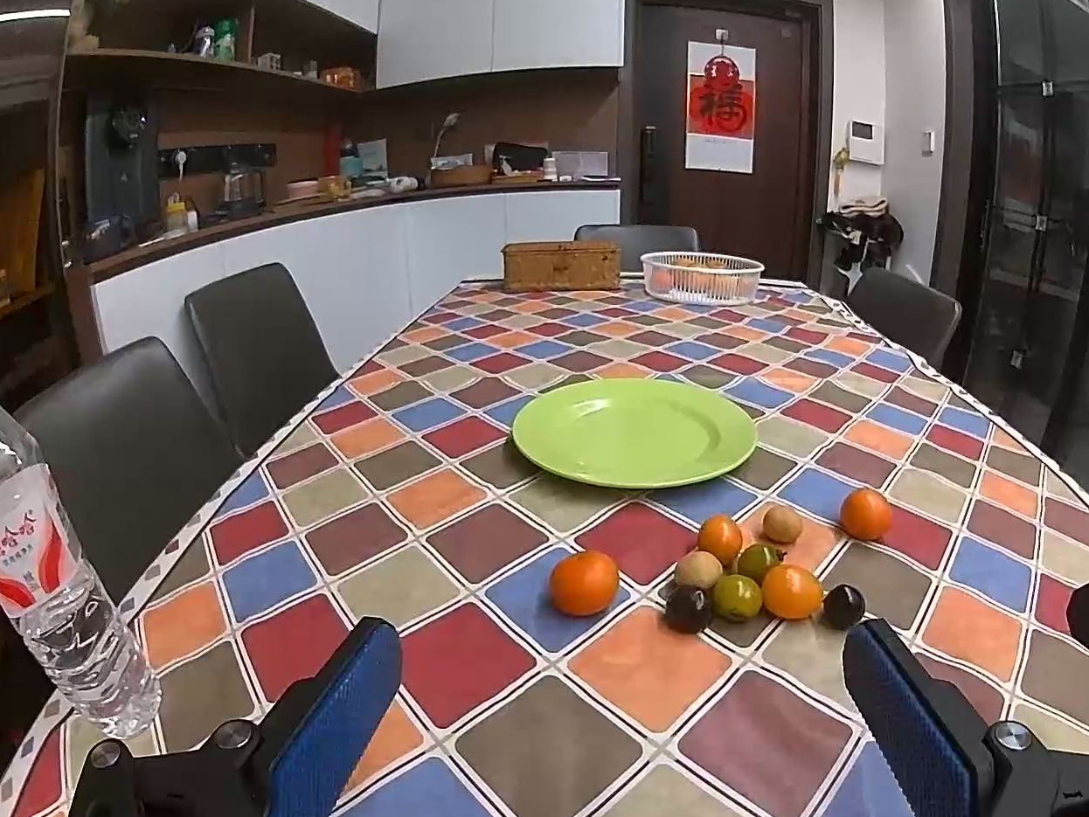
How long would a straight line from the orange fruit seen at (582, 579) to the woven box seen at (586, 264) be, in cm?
Straight line: 94.5 centimeters.
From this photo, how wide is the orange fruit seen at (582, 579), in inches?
Close to 1.5 inches.
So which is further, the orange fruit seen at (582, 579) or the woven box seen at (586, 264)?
The woven box is the farther one.
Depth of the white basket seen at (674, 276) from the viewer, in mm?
Somewhere near 1008 millimeters.
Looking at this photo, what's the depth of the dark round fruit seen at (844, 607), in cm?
Estimated at 28.6 centimeters.
